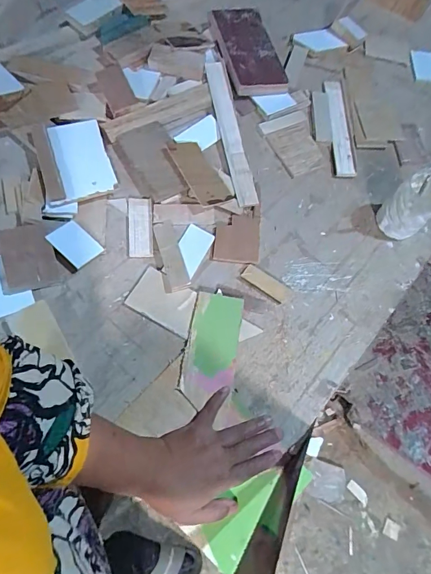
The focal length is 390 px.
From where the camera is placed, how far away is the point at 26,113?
57.9 centimetres

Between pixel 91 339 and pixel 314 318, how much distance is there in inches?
11.81

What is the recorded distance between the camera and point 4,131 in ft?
1.894

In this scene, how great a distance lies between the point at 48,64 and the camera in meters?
0.639

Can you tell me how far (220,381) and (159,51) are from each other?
21.59 inches

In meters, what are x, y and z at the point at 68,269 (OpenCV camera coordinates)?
(-0.199, -0.024, 0.526)

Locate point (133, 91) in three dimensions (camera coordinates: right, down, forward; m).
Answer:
(-0.130, -0.312, 0.620)

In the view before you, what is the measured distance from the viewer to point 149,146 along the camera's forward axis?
58.4 centimetres

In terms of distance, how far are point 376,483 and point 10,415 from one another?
110.2 cm

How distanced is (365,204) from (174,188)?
0.303 metres

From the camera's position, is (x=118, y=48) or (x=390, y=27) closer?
(x=118, y=48)

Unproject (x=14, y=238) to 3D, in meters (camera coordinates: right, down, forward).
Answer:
(-0.266, -0.064, 0.513)

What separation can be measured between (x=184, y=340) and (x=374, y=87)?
57.9 centimetres

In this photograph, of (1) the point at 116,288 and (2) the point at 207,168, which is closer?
(1) the point at 116,288

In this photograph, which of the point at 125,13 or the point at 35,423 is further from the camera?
the point at 125,13

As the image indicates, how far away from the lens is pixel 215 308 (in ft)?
1.706

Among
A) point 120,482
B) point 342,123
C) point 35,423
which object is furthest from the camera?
point 342,123

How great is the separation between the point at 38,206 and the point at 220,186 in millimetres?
260

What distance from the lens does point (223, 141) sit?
614 mm

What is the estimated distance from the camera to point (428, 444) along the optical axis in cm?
103.1

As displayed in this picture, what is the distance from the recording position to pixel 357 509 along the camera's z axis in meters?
1.069

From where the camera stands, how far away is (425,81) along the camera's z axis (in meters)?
0.723

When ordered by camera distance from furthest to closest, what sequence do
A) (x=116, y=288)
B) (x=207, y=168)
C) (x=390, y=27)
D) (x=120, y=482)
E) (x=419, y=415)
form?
(x=419, y=415), (x=390, y=27), (x=207, y=168), (x=116, y=288), (x=120, y=482)
